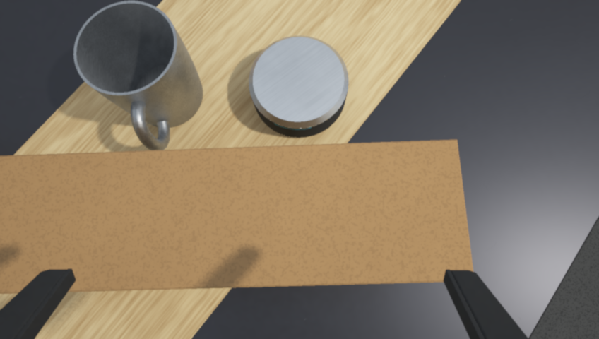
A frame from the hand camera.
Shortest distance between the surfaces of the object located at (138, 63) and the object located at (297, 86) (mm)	45 millimetres
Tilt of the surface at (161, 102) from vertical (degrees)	2 degrees
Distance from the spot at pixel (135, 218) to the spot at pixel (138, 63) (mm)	210 millimetres
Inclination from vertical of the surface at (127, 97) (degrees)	2 degrees
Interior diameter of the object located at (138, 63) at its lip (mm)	71 millimetres
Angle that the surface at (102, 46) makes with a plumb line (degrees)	2 degrees
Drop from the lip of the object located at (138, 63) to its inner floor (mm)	83 millimetres
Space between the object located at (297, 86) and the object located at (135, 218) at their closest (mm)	48 millimetres
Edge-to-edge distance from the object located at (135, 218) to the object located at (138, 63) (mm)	29 millimetres
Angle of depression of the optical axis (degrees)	77 degrees
